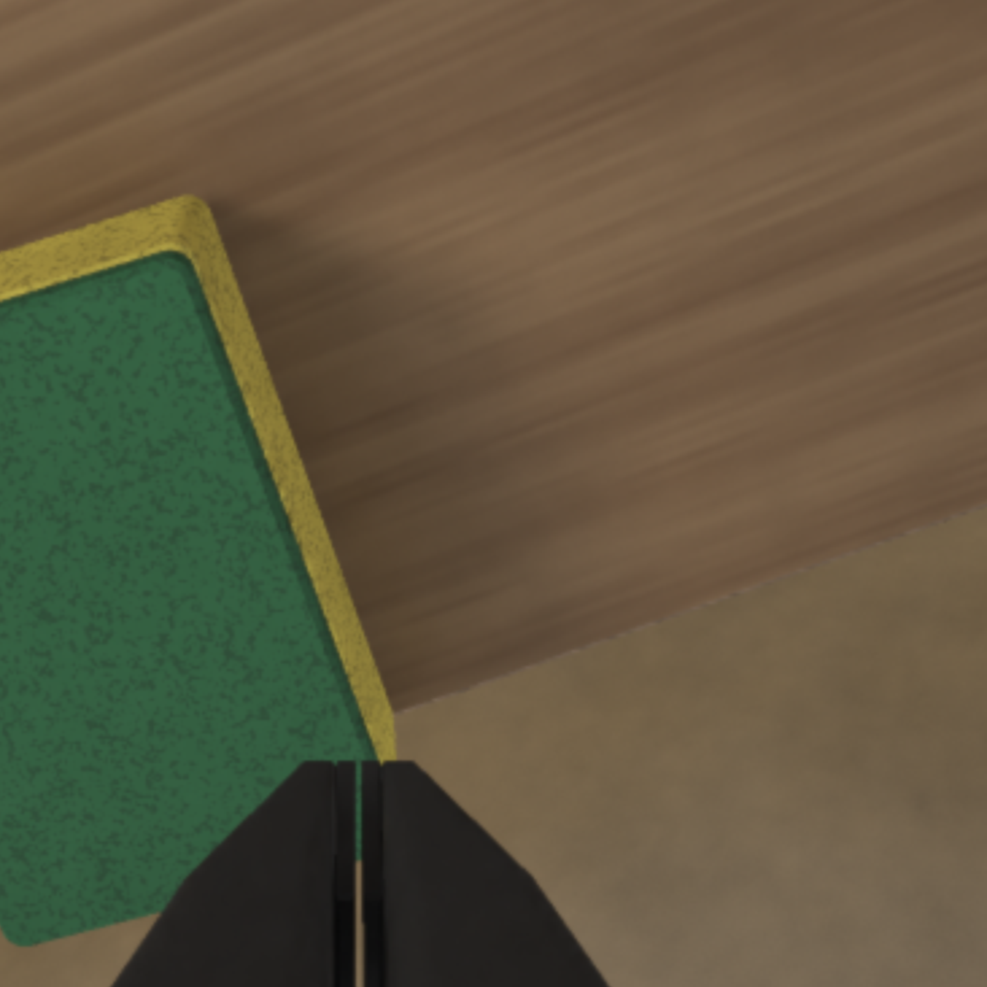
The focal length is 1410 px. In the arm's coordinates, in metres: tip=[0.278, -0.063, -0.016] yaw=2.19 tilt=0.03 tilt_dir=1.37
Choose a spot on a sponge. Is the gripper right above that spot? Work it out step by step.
Sponge: pixel (71, 556)
Where the gripper would land: (349, 514)
Gap right in the picture: about -0.040 m
Gap up in the picture: about 0.013 m, after correcting for the viewing angle (in raw pixels, the point is below the landing spot)
Picture right, in the arm's axes = (cos(yaw), sin(yaw)) = (cos(2.19), sin(2.19)) = (-0.580, 0.814)
Picture up, in the arm's axes = (-sin(yaw), cos(yaw)) = (-0.814, -0.580)
Move = gap right * picture right + gap up * picture up = -0.040 * (-0.580, 0.814) + 0.013 * (-0.814, -0.580) = (0.013, -0.040) m
Goal = tip + move = (0.278, -0.063) + (0.013, -0.040) = (0.291, -0.103) m
Length of the move = sqrt(0.013^2 + (-0.040)^2) = 0.042 m
Lined up (within 0.02 m)? 0.042 >= 0.02, so no
